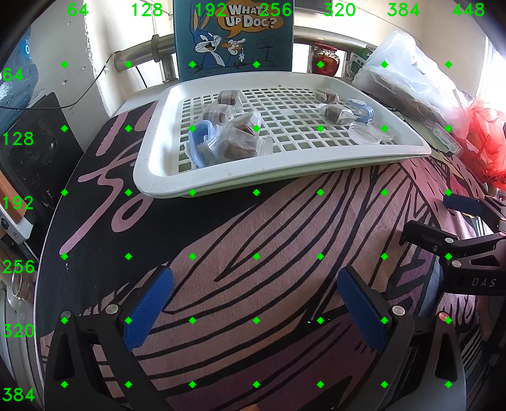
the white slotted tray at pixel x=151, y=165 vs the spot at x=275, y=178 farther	spot at x=275, y=178
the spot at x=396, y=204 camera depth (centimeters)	14.8
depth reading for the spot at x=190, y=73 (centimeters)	32.4
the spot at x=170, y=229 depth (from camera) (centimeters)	13.2
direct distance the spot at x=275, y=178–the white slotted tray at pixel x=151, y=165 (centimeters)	9.6
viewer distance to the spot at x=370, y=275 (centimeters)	11.0
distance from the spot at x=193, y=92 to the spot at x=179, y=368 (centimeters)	33.8
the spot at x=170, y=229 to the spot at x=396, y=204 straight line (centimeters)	19.6
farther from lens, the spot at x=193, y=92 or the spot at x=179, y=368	spot at x=193, y=92
